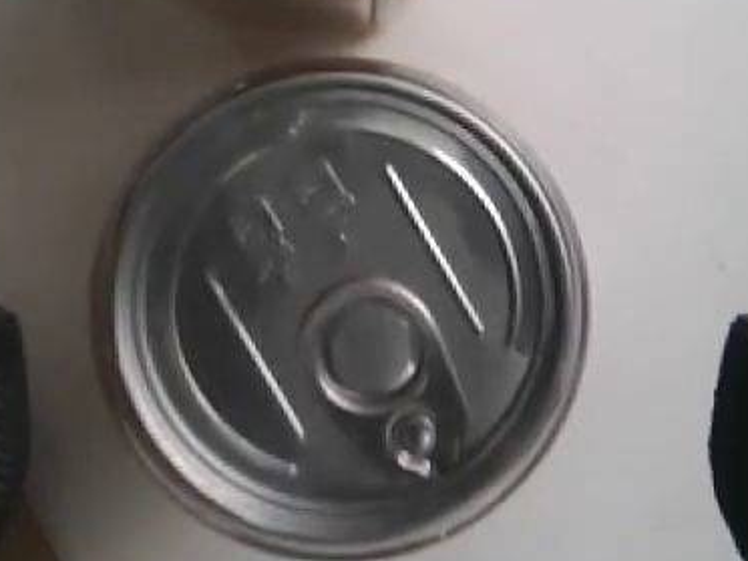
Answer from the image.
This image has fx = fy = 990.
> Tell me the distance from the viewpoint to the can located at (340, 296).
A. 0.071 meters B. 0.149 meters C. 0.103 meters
B. 0.149 meters
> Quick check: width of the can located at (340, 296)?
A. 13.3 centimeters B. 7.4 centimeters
B. 7.4 centimeters
